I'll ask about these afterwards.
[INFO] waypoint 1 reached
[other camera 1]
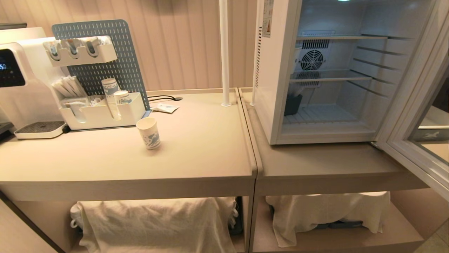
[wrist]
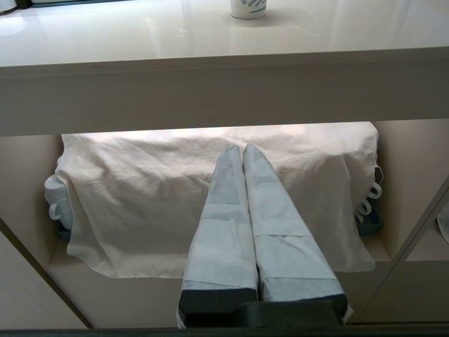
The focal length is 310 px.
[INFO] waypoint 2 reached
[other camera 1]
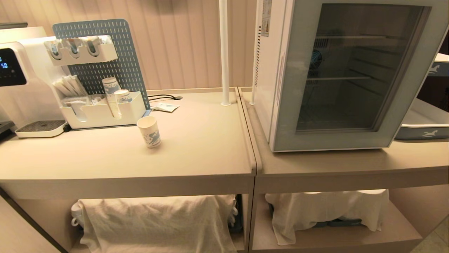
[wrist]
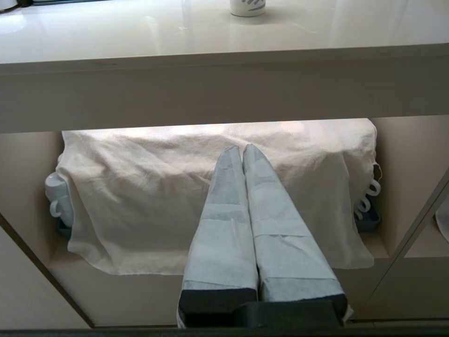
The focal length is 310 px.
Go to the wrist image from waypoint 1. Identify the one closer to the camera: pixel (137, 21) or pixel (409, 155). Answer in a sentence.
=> Out of pixel (137, 21) and pixel (409, 155), closest to the camera is pixel (137, 21).
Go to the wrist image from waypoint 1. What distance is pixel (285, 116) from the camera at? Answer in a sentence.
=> Relative to the camera, pixel (285, 116) sits at a depth of 426 mm.
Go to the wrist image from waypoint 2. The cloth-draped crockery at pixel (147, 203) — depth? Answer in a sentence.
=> The camera's distance to the cloth-draped crockery at pixel (147, 203) comes out to 700 mm.
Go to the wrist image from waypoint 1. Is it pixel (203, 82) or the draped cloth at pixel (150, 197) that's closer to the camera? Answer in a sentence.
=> Comparing pixel (203, 82) with the draped cloth at pixel (150, 197), the nearer to the camera is pixel (203, 82).
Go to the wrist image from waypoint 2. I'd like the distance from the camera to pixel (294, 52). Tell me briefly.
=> Pixel (294, 52) has a depth from the camera of 365 mm.
